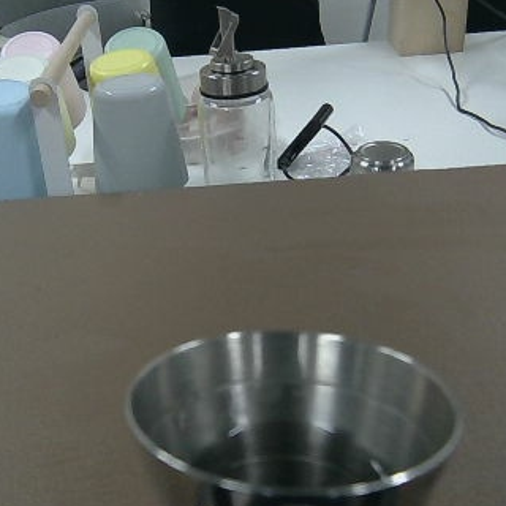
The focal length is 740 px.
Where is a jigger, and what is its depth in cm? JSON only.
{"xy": [299, 446], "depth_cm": 22.7}
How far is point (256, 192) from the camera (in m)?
0.501
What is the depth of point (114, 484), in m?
0.292
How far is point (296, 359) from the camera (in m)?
0.236
